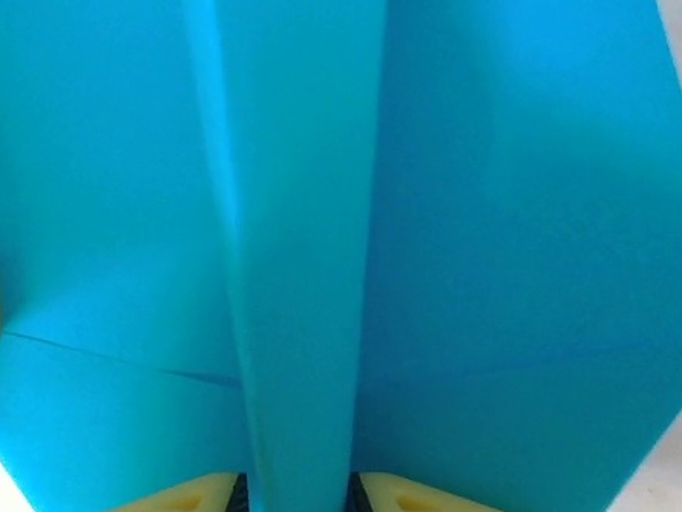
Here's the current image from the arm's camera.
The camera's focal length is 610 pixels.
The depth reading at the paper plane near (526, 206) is 9.3 cm.
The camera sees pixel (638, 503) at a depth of 10.4 cm.
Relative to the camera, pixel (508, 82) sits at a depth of 9.0 cm.
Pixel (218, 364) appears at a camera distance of 9.6 cm.
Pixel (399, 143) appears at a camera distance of 9.1 cm.
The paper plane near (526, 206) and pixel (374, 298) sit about 2.7 cm from each other.
